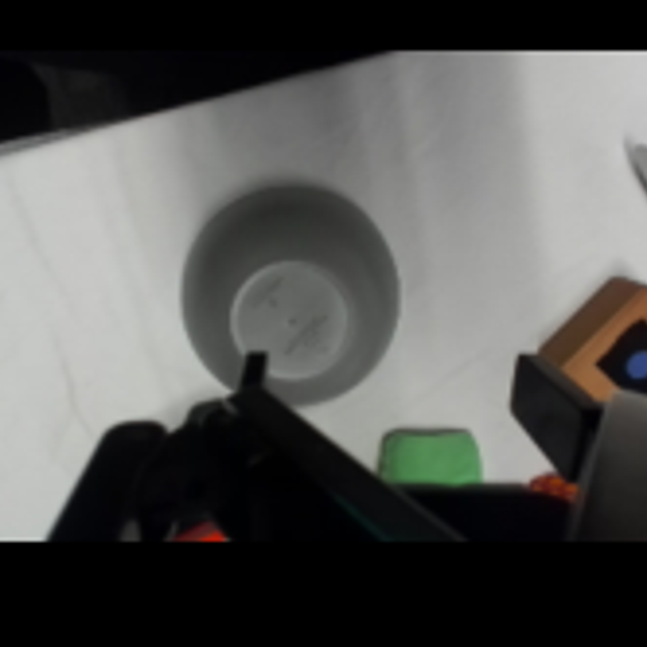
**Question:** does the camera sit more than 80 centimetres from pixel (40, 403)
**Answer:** Nope

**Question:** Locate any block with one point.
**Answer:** (629, 356)

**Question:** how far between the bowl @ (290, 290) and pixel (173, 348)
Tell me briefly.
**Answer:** Straight line: 13.0 centimetres.

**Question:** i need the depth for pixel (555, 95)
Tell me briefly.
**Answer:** About 35.2 centimetres from the camera.

